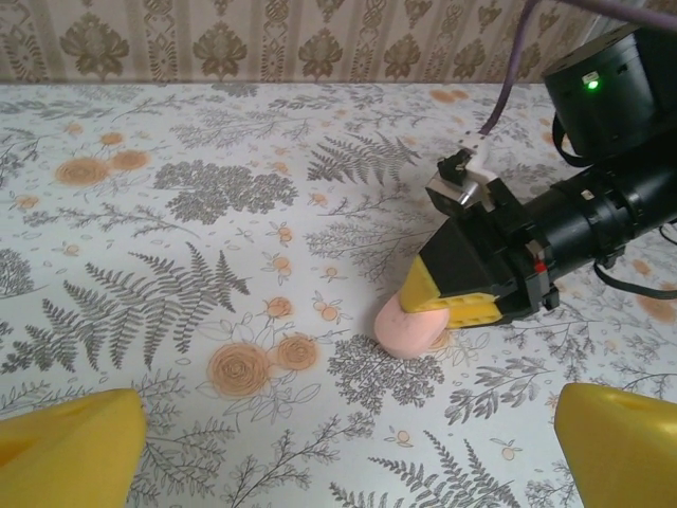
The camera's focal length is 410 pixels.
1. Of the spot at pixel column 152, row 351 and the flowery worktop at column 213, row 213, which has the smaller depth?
The spot at pixel column 152, row 351.
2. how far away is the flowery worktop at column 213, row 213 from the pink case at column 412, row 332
0.202 metres.
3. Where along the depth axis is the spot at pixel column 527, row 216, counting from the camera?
0.250 metres.
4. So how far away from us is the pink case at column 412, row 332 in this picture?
0.291 metres.
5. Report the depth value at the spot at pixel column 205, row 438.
0.241 metres.
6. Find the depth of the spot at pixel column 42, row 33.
0.438 metres.
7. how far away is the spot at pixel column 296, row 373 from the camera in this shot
0.282 metres.
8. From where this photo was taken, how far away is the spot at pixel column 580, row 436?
0.086 metres.
